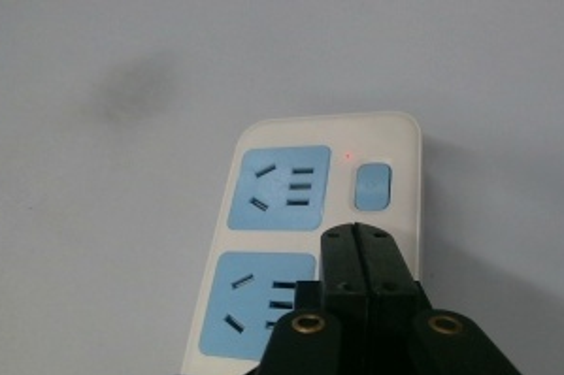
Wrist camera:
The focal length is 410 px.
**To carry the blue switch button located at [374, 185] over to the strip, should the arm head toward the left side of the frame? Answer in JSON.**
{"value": "yes"}

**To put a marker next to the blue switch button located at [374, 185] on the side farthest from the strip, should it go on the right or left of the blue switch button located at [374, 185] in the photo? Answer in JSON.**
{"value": "right"}

